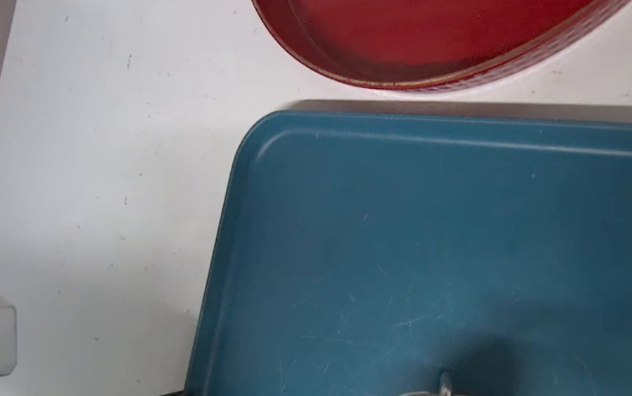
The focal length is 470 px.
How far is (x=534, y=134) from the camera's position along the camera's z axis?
0.651 ft

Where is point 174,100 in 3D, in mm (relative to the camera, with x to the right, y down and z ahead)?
(-94, -62, 398)

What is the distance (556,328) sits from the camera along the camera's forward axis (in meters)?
0.173

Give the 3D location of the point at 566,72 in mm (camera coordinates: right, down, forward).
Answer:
(112, -53, 200)

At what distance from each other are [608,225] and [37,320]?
464 mm

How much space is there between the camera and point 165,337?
351 millimetres

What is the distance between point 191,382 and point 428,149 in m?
0.196

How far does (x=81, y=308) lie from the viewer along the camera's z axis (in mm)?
426

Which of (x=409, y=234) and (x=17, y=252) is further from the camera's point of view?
(x=17, y=252)

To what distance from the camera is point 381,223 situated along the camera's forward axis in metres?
0.245

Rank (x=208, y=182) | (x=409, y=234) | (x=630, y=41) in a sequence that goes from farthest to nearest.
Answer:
1. (x=208, y=182)
2. (x=409, y=234)
3. (x=630, y=41)

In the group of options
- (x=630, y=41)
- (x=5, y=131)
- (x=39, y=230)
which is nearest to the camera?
(x=630, y=41)

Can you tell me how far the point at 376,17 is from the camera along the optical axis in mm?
279

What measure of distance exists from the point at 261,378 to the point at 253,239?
7.8 cm

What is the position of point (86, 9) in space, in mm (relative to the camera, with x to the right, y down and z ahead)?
(-188, -147, 514)

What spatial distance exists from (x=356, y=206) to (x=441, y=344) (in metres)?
0.086

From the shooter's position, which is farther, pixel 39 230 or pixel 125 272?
pixel 39 230

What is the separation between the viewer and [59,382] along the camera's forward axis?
1.402 ft

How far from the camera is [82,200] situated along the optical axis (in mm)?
457

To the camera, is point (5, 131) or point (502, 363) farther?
point (5, 131)

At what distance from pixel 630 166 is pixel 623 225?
2.2 centimetres

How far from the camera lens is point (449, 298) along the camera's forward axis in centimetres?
20.9

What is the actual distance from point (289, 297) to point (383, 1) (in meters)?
0.161
